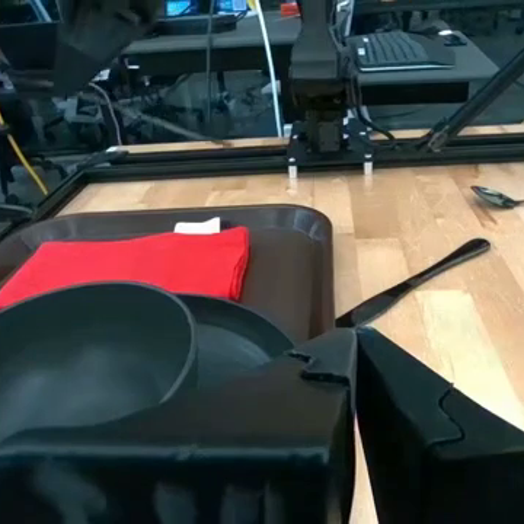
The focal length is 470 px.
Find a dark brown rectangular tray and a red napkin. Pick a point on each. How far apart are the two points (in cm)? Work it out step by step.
Dark brown rectangular tray: pixel (290, 274), depth ≈ 45.4 cm
Red napkin: pixel (173, 261), depth ≈ 46.5 cm
Offset across the image ≈ 11.6 cm
Depth offset = 46.5 − 45.4 = 1.1 cm
Straight-line distance = √(offset across the image² + depth offset²) = √(11.6² + 1.1²) = 11.7 cm
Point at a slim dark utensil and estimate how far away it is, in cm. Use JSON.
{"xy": [364, 313], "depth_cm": 39.8}
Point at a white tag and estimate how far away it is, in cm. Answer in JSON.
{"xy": [189, 227], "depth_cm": 51.0}
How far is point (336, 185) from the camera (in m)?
0.64
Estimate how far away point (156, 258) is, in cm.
47.3
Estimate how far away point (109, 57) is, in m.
0.33
